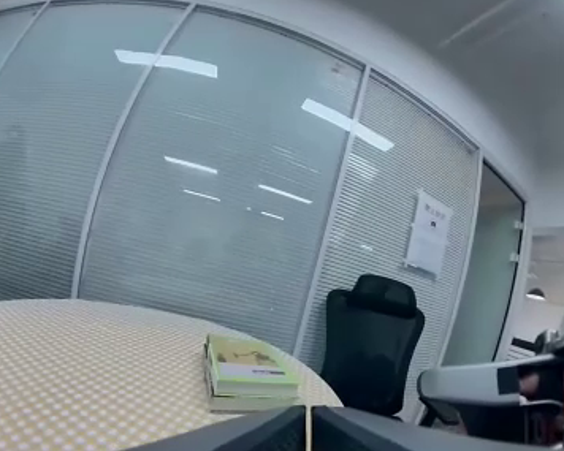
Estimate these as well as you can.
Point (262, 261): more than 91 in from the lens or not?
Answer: Nope.
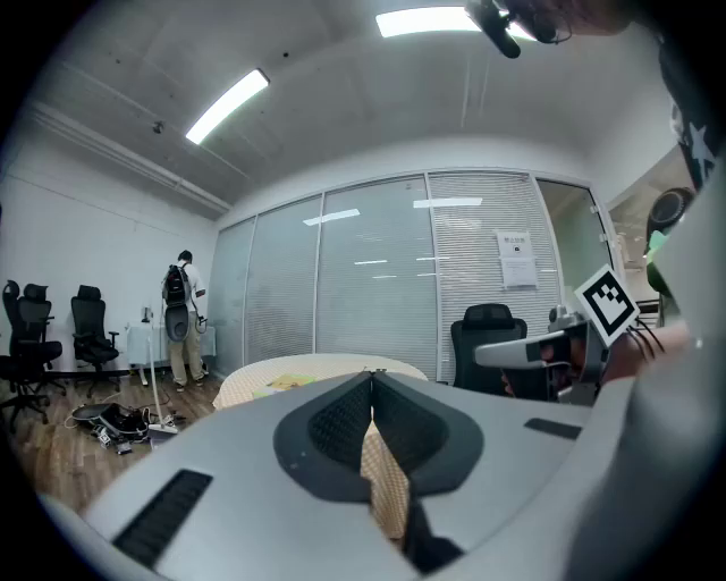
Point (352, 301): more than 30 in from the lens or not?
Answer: Yep.
